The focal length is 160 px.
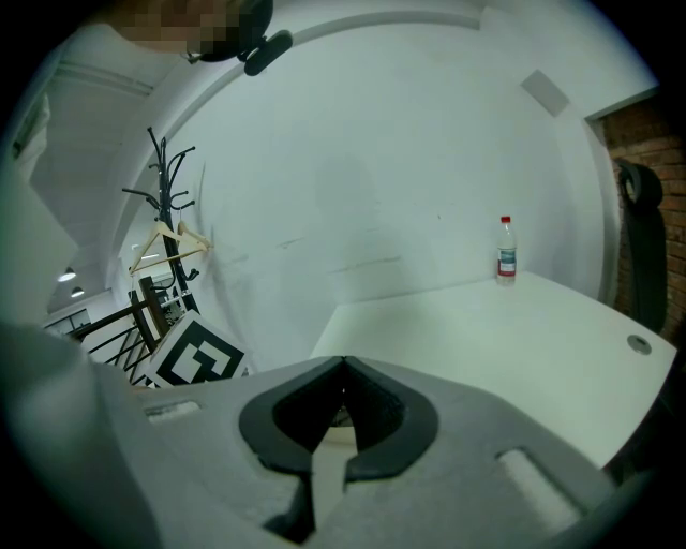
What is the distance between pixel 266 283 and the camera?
2.300ft

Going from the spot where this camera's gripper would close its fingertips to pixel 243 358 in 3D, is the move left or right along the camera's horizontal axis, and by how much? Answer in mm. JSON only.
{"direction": "left", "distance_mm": 74}

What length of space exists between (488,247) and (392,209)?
0.389 metres

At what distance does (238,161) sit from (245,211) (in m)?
0.259

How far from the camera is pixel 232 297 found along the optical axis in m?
0.776

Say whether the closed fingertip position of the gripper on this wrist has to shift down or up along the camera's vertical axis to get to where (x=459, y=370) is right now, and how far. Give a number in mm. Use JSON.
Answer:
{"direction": "down", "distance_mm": 120}

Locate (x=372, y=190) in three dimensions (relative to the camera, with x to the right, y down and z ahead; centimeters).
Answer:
(9.8, -28.8, 52.8)

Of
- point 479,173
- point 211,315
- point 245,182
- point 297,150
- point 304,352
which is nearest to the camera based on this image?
point 479,173

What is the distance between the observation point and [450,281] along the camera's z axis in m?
0.538

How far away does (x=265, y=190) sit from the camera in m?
0.601

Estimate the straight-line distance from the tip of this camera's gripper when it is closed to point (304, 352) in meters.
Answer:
0.755

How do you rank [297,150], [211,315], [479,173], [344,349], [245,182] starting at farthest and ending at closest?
[211,315], [245,182], [297,150], [479,173], [344,349]

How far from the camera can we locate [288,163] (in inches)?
21.91

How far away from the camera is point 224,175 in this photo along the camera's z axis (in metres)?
0.623

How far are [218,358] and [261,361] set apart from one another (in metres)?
0.980

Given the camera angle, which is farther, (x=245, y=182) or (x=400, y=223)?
(x=245, y=182)

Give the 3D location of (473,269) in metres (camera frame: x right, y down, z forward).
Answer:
(0.479, -0.009, 0.510)

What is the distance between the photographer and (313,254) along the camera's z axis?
0.623 m

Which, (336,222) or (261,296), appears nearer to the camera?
(336,222)

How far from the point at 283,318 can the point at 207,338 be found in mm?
677

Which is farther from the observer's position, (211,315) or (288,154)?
(211,315)

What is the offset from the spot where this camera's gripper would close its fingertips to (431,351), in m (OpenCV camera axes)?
(0.187, 0.111, 0.186)

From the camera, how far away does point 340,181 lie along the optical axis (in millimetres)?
541

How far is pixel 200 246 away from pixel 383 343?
2.319 feet

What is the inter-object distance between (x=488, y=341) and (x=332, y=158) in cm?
71.3

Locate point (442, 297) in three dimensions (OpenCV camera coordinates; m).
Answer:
(0.326, 0.085, 0.489)

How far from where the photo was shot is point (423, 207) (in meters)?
0.507
